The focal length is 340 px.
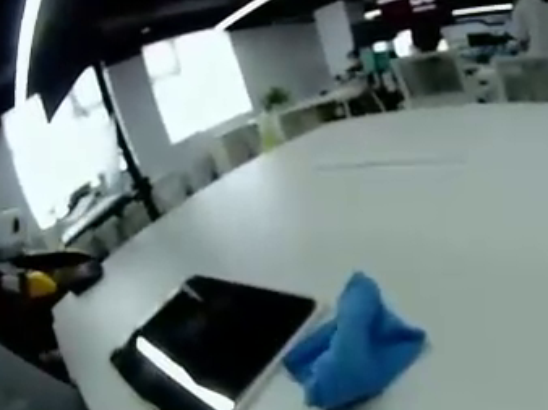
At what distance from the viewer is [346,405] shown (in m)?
0.171

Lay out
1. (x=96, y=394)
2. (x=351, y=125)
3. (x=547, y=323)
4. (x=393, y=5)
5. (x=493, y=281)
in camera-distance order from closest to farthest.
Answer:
1. (x=547, y=323)
2. (x=493, y=281)
3. (x=96, y=394)
4. (x=351, y=125)
5. (x=393, y=5)

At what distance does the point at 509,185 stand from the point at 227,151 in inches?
176.01

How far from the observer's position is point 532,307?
0.172 meters

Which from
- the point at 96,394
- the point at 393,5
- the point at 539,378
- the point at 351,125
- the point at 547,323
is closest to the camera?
the point at 539,378

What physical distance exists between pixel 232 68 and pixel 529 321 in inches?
237.46

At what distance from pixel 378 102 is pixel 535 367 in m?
4.453

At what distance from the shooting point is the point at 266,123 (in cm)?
439.8

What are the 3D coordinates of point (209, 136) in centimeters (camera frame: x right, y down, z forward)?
(-104.0, -108.3, 527.9)

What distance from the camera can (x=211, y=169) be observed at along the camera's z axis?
16.075ft

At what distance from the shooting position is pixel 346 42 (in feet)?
19.514

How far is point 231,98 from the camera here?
553.5 cm

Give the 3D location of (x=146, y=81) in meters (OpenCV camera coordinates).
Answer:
(-2.020, -1.910, 4.735)

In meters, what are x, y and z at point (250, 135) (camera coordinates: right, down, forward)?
(-0.367, -0.989, 4.812)

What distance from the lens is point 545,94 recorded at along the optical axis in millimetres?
1472

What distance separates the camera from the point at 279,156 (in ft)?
3.274

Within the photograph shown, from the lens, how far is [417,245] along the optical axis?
29.9cm

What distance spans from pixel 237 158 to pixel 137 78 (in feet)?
6.861

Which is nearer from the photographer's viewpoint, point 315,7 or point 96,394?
point 96,394

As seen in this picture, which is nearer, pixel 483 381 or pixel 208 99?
pixel 483 381

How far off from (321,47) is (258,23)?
1.510 m

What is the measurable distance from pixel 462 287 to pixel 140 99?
5.245 m

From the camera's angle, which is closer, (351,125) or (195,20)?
(351,125)
